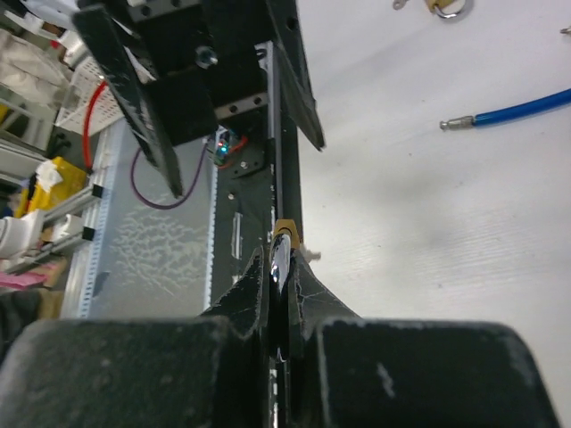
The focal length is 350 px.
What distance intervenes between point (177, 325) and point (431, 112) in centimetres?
42.2

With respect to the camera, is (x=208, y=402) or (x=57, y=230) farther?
(x=57, y=230)

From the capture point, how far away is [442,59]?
40.8 centimetres

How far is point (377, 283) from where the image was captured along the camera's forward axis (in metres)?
0.370

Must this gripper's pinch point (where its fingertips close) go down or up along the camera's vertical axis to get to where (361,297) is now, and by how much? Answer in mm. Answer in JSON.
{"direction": "down", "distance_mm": 72}

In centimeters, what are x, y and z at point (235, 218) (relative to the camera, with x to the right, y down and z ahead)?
(-7.5, 0.4, 52.2)

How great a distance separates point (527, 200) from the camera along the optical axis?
31.3cm

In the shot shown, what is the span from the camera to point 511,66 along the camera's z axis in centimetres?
35.8

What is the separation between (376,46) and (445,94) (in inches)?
5.40

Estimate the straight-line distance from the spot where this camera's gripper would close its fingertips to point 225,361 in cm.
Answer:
11.6

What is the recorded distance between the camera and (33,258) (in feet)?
2.829

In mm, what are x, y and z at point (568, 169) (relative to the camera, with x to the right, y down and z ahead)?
(248, -40, 301)

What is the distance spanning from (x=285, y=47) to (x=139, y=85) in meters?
0.092

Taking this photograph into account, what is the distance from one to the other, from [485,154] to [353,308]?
0.680ft

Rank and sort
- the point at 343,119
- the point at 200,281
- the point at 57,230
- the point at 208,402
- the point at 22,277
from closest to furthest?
the point at 208,402 < the point at 343,119 < the point at 200,281 < the point at 57,230 < the point at 22,277

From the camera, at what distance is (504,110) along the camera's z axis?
0.339m

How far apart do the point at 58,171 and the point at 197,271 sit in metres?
2.827

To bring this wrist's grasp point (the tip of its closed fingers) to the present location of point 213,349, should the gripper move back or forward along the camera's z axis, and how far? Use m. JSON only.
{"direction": "back", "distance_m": 0.117}

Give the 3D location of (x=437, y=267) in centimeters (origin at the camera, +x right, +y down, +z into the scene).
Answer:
(14.9, 5.1, 34.0)

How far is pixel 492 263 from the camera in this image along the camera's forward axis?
31.3 centimetres

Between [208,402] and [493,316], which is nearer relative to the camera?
[208,402]

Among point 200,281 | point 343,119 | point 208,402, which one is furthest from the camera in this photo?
point 200,281

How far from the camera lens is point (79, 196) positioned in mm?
833

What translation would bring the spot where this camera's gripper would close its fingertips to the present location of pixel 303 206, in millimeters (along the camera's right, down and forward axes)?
(26, -28, 313)

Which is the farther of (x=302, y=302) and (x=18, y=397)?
(x=302, y=302)

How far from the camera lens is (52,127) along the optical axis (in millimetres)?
4083

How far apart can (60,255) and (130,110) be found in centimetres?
79.1
